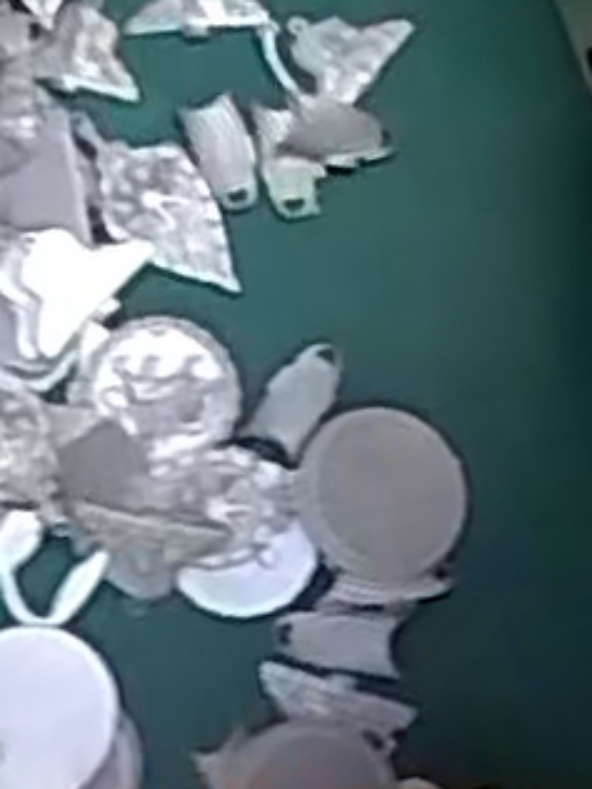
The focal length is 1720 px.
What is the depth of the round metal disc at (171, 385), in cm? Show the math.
Opposite edges: (82, 385), (240, 385)
Actual size: about 3.9 cm
Apparent size = 240 - 82 = 158 px
Depth = focal length * actual size / apparent size = 1720 * 3.9 / 158 = 42.5 cm
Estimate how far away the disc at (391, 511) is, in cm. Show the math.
Opposite edges: (385, 406), (385, 591)
Actual size: about 4.4 cm
Apparent size = 591 - 406 = 185 px
Depth = focal length * actual size / apparent size = 1720 * 4.4 / 185 = 40.9 cm
